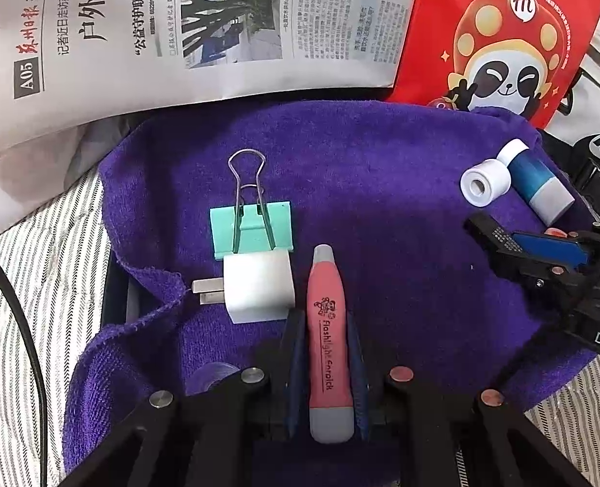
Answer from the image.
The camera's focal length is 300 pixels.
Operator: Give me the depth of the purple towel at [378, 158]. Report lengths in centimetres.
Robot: 20 cm
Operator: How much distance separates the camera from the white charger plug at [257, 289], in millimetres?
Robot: 116 mm
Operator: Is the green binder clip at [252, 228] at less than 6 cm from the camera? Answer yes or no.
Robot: no
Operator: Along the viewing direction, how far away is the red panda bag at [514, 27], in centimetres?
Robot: 15 cm
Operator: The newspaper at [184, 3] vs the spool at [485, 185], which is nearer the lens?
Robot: the newspaper
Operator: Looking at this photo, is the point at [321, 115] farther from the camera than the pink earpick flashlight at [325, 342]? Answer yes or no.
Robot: yes
